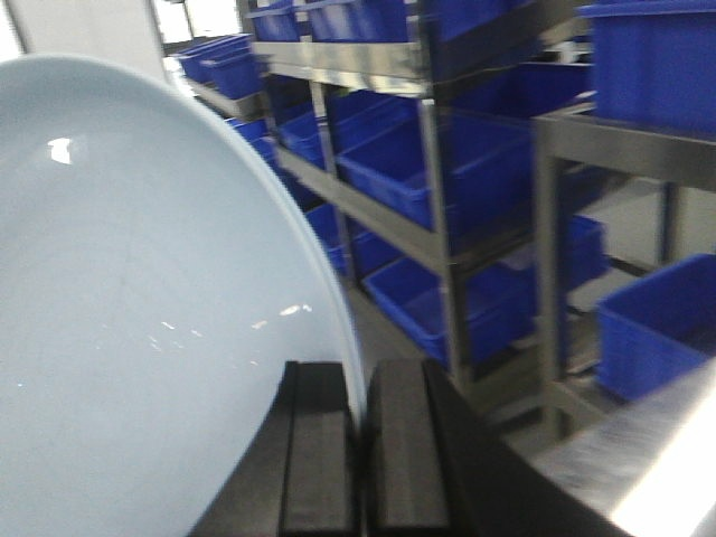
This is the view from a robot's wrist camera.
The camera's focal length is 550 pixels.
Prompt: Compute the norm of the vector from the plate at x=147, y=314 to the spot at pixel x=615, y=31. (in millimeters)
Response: 808 millimeters

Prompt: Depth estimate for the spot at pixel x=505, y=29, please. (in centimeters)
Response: 107.8 centimeters

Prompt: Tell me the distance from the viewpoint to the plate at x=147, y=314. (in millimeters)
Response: 155 millimeters

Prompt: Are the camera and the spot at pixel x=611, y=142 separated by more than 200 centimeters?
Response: no

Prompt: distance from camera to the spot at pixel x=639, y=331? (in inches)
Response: 37.4 inches

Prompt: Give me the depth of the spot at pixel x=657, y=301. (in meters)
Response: 1.063 meters

